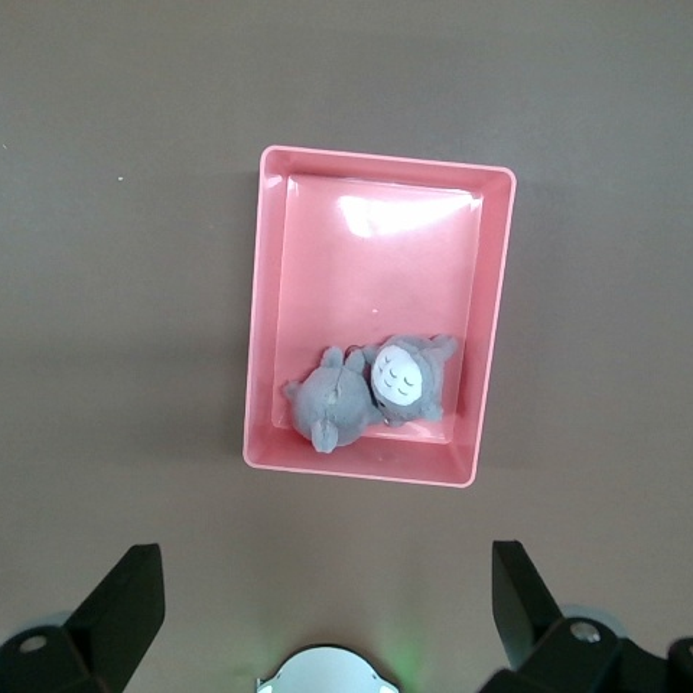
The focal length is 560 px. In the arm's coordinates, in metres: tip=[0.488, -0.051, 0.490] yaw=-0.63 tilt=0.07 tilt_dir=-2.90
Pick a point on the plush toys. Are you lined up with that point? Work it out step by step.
Plush toys: pixel (374, 390)
Going straight down, the gripper lands at: (369, 328)
Offset right in the image ~ 0.005 m
Offset up in the image ~ -0.062 m
Image right, in the arm's axes = (cos(yaw), sin(yaw)) = (cos(-0.63), sin(-0.63)) = (0.808, -0.589)
Image up, in the arm's axes = (-sin(yaw), cos(yaw)) = (0.589, 0.808)
Move = offset right * image right + offset up * image up = 0.005 * (0.808, -0.589) + (-0.062) * (0.589, 0.808) = (-0.032, -0.053) m
Goal = tip + move = (0.488, -0.051) + (-0.032, -0.053) = (0.456, -0.104) m
Length of the move = sqrt((-0.032)**2 + (-0.053)**2) = 0.062 m
Lined up (within 0.02 m)? 0.062 >= 0.02, so no
